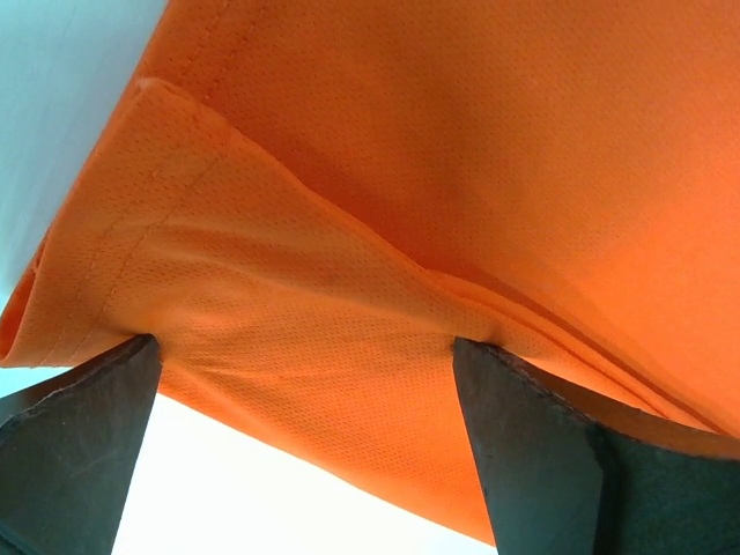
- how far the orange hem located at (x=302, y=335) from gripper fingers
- approx. 0.009 meters
